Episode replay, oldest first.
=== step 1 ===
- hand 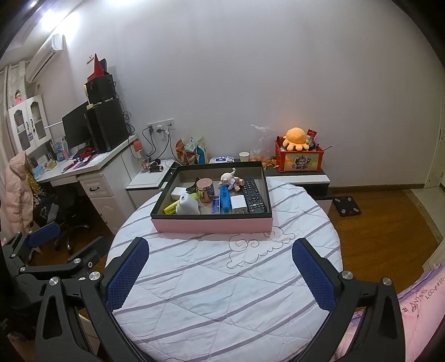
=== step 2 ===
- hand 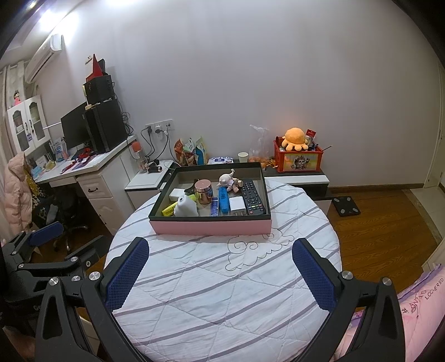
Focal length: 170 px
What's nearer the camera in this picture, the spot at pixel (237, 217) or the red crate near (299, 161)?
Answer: The spot at pixel (237, 217)
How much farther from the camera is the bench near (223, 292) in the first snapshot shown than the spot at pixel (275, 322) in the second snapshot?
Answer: 0.064 m
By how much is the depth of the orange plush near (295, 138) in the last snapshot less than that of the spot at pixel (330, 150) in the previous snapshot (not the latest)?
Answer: 0.175 m
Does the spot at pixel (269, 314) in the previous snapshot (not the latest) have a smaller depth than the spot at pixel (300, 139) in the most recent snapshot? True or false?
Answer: True
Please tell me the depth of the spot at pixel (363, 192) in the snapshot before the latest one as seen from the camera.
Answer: Approx. 1.384 m
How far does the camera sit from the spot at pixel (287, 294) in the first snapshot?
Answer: Approx. 0.245 m
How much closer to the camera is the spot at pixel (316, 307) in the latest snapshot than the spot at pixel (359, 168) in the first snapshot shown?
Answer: 1.044 m
